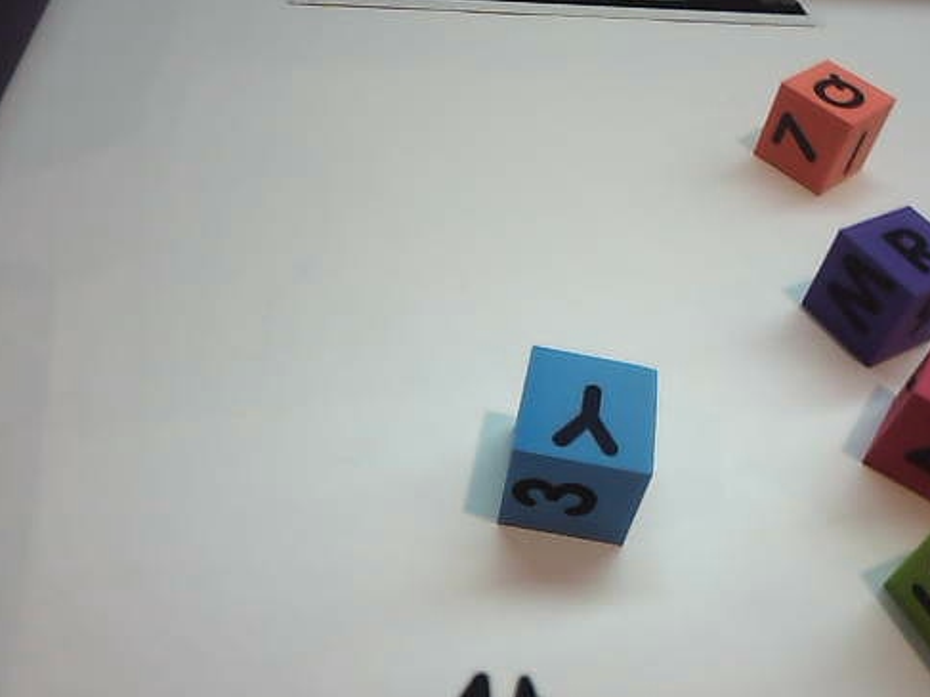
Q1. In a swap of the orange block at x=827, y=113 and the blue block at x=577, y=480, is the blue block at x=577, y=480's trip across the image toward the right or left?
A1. right

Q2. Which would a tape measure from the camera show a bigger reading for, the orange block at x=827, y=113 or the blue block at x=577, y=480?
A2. the orange block

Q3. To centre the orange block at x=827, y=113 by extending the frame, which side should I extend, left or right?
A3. right

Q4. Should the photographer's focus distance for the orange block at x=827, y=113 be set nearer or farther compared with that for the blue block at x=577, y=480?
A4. farther

